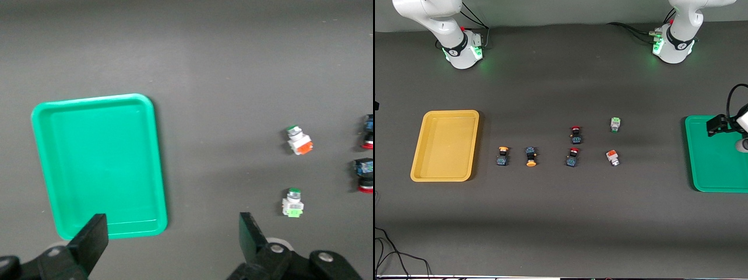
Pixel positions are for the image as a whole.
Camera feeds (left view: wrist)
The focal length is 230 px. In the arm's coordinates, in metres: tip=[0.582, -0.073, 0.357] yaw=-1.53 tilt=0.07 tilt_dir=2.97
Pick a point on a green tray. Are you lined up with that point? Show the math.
Green tray: pixel (98, 162)
Going straight down, the gripper lands at: (186, 145)
Gap right in the picture: about -0.207 m
Gap up in the picture: about -0.038 m
Picture right, in the arm's axes = (cos(yaw), sin(yaw)) = (cos(-1.53), sin(-1.53)) = (0.041, -0.999)
Picture up, in the arm's axes = (-sin(yaw), cos(yaw)) = (0.999, 0.041)
Move = gap right * picture right + gap up * picture up = -0.207 * (0.041, -0.999) + (-0.038) * (0.999, 0.041) = (-0.046, 0.205) m
Goal = tip + move = (0.582, -0.073) + (-0.046, 0.205) = (0.536, 0.132) m
Distance to move = sqrt((-0.046)^2 + 0.205^2) = 0.210 m
Lined up (within 0.02 m)? 0.210 >= 0.02, so no
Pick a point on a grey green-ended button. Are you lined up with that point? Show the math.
Grey green-ended button: pixel (293, 203)
Going straight down, the gripper lands at: (186, 145)
Gap right in the picture: about 0.246 m
Gap up in the picture: about -0.138 m
Picture right, in the arm's axes = (cos(yaw), sin(yaw)) = (cos(-1.53), sin(-1.53)) = (0.041, -0.999)
Picture up, in the arm's axes = (-sin(yaw), cos(yaw)) = (0.999, 0.041)
Move = gap right * picture right + gap up * picture up = 0.246 * (0.041, -0.999) + (-0.138) * (0.999, 0.041) = (-0.128, -0.251) m
Goal = tip + move = (0.582, -0.073) + (-0.128, -0.251) = (0.454, -0.324) m
Distance to move = sqrt((-0.128)^2 + (-0.251)^2) = 0.282 m
Lined up (within 0.02 m)? 0.282 >= 0.02, so no
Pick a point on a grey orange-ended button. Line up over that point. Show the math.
Grey orange-ended button: pixel (300, 141)
Going straight down, the gripper lands at: (186, 145)
Gap right in the picture: about 0.251 m
Gap up in the picture: about 0.006 m
Picture right, in the arm's axes = (cos(yaw), sin(yaw)) = (cos(-1.53), sin(-1.53)) = (0.041, -0.999)
Picture up, in the arm's axes = (-sin(yaw), cos(yaw)) = (0.999, 0.041)
Move = gap right * picture right + gap up * picture up = 0.251 * (0.041, -0.999) + 0.006 * (0.999, 0.041) = (0.016, -0.251) m
Goal = tip + move = (0.582, -0.073) + (0.016, -0.251) = (0.598, -0.324) m
Distance to move = sqrt(0.016^2 + (-0.251)^2) = 0.252 m
Lined up before the move (within 0.02 m)? 0.252 >= 0.02, so no
